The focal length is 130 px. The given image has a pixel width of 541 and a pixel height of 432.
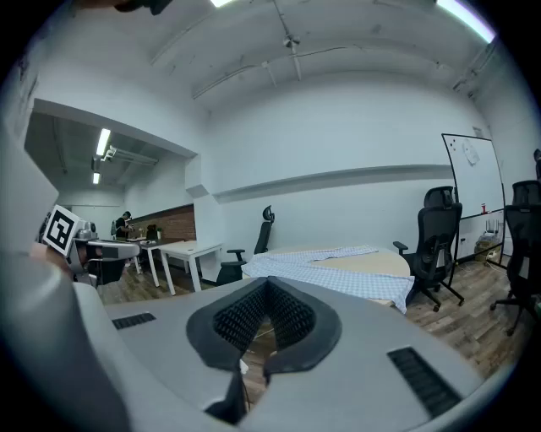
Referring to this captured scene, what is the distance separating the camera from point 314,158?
4.511 feet

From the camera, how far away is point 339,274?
0.522m

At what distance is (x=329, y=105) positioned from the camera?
1.285 meters

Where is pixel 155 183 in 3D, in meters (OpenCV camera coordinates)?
(-2.850, -0.754, 2.616)

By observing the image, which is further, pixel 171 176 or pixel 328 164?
pixel 171 176

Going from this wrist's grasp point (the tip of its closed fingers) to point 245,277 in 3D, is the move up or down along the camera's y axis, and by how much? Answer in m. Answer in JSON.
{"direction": "down", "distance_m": 0.286}

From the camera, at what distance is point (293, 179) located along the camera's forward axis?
5.055 ft

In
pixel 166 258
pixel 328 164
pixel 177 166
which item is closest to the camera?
pixel 328 164

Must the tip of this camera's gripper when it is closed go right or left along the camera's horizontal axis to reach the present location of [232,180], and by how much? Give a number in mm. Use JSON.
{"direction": "left", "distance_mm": 498}

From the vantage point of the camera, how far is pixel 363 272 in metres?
0.496

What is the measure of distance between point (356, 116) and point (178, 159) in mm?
3184

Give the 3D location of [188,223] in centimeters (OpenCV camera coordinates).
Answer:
(-158.2, 20.1, 230.6)

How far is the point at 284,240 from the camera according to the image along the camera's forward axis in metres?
1.626

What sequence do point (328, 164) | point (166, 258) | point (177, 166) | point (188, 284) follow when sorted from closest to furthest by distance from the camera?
point (328, 164)
point (166, 258)
point (188, 284)
point (177, 166)

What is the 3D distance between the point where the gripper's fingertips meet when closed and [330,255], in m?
0.847

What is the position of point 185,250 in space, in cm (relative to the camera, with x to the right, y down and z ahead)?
(-93.9, 42.4, 128.9)

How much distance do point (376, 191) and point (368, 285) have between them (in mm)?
1360

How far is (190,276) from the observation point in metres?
2.181

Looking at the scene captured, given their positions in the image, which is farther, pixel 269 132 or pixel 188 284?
pixel 188 284

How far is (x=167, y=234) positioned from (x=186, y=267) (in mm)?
992

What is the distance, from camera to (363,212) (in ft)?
4.297

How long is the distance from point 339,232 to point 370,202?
52.0 centimetres

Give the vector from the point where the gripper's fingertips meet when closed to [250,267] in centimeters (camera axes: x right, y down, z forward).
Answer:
(-10.0, 28.6, 64.8)

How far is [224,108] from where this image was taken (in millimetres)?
1838

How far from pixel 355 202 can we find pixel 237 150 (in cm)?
169.2

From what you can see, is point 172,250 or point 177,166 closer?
point 172,250

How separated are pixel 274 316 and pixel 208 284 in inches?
91.61
